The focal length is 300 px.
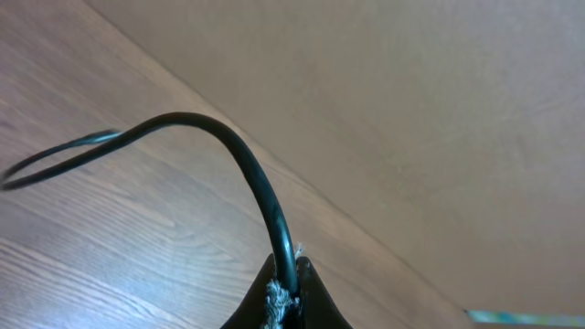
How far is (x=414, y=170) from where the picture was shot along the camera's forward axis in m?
0.62

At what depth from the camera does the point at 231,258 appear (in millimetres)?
550

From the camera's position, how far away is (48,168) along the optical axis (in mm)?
409

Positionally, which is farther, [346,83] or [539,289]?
[539,289]

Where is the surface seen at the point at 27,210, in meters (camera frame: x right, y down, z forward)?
(-0.346, 0.059, 0.383)

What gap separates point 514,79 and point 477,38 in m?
0.09

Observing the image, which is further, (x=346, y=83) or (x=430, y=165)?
(x=430, y=165)

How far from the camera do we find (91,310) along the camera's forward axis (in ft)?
1.29

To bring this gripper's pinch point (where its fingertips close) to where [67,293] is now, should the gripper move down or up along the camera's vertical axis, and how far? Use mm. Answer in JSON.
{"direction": "down", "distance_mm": 134}

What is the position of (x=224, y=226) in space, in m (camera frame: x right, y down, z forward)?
(-0.130, 0.116, 0.561)

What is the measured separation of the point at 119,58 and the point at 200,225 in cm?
33.4

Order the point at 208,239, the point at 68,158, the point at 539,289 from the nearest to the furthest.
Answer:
the point at 68,158, the point at 208,239, the point at 539,289

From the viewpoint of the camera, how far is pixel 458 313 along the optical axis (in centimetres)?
105.3

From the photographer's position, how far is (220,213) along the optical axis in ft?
1.85

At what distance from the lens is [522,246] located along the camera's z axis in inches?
27.99

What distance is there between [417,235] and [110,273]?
2.319 feet

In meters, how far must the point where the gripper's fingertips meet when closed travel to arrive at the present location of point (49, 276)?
0.43

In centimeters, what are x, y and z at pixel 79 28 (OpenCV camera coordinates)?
(-36.5, -23.2, 50.1)

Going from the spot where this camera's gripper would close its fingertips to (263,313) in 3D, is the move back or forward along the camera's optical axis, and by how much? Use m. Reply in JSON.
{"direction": "back", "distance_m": 0.036}

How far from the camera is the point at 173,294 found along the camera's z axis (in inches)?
18.26

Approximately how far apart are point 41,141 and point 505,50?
0.66m

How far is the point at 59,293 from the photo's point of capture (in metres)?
0.38

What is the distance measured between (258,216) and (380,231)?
1.283ft

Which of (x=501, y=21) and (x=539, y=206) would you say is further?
(x=539, y=206)

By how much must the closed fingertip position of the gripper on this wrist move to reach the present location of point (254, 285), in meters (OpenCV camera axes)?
(-0.008, -0.005, -0.024)

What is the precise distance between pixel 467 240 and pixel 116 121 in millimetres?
833

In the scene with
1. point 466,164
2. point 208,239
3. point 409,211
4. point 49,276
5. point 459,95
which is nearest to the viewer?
point 49,276
